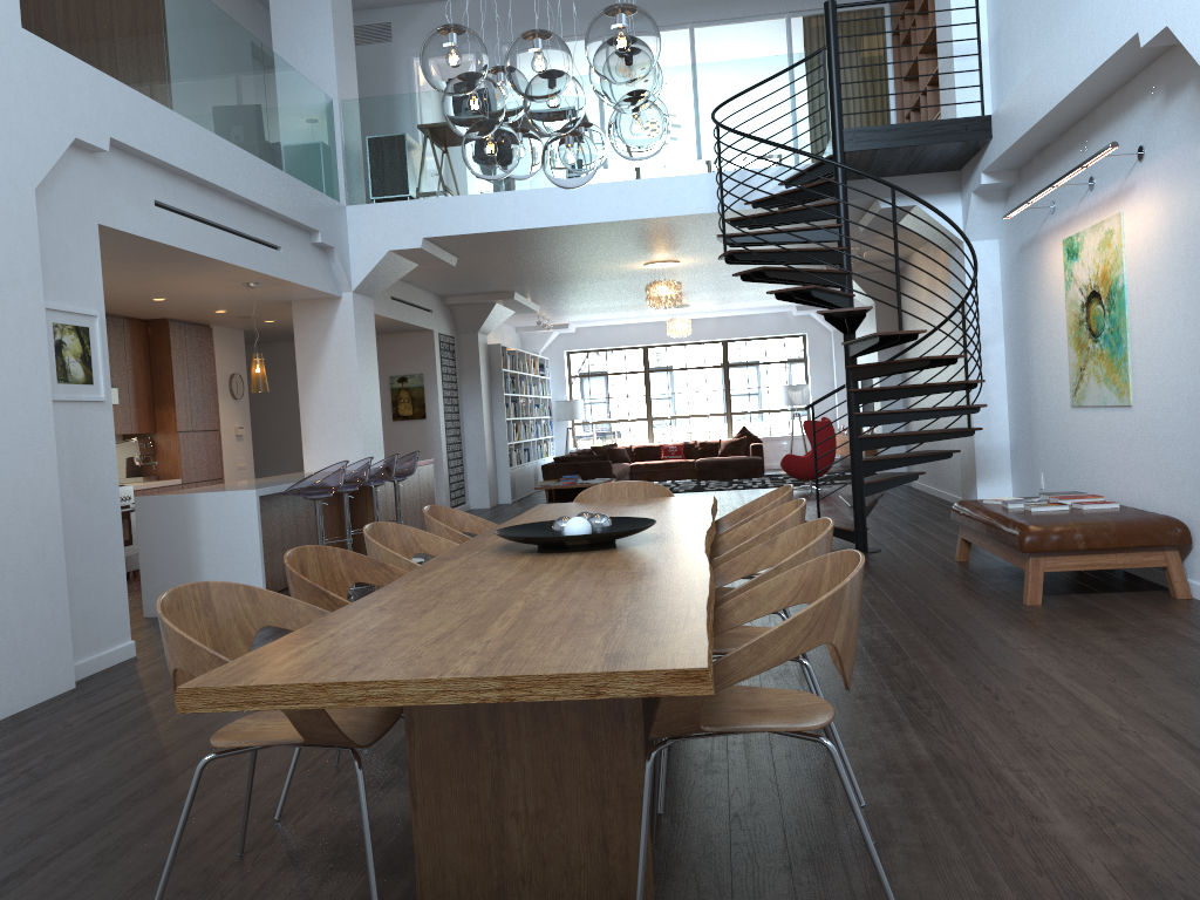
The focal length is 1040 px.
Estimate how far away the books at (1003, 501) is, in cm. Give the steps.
Edges: (981, 501), (1025, 500)
Real span ≈ 29.5 cm
Apparent span = √((1025 - 981)² + (501 - 500)²) = 44 px
Distance = focal length × real span / apparent span = 1040 × 29.5 / 44 = 697.3 cm
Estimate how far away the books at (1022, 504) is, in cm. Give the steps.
Edges: (1002, 504), (1048, 504)
Real span ≈ 29.4 cm
Apparent span = 1048 - 1002 = 46 px
Distance = focal length × real span / apparent span = 1040 × 29.4 / 46 = 664.7 cm
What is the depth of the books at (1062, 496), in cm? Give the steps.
Edges: (1041, 493), (1089, 494)
Real span ≈ 32.8 cm
Apparent span = √((1089 - 1041)² + (494 - 493)²) = 48 px
Distance = focal length × real span / apparent span = 1040 × 32.8 / 48 = 710.7 cm
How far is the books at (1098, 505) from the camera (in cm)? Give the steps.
Edges: (1071, 507), (1119, 505)
Real span ≈ 29.6 cm
Apparent span = √((1119 - 1071)² + (507 - 505)²) = 48 px
Distance = focal length × real span / apparent span = 1040 × 29.6 / 48 = 641.3 cm
